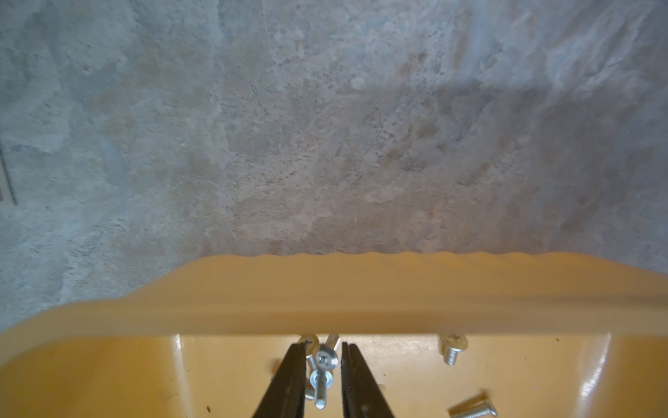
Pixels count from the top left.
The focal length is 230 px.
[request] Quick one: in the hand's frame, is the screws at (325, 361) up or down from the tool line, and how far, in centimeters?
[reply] Down: 2.1 centimeters.
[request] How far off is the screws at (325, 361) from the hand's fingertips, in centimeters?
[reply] About 2.4 centimeters.
